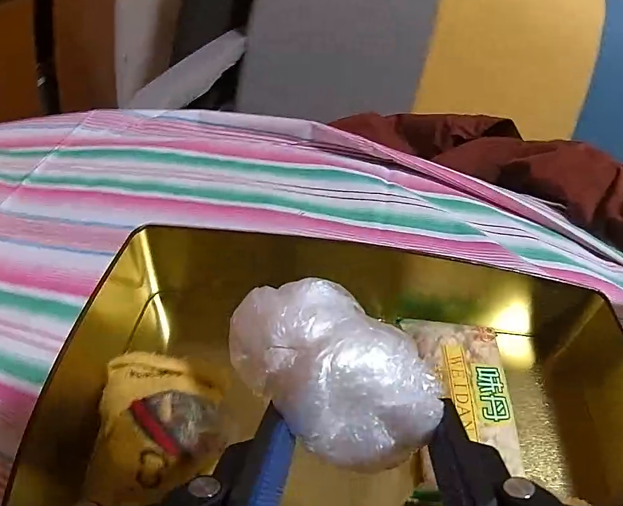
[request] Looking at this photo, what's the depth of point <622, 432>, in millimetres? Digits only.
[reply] 155
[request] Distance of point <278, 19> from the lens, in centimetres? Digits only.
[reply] 77.2
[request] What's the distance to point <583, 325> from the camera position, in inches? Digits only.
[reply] 8.3
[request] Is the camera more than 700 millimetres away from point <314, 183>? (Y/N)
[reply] N
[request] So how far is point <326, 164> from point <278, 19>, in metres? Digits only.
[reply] 0.591
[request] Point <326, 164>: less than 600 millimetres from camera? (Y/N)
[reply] Y
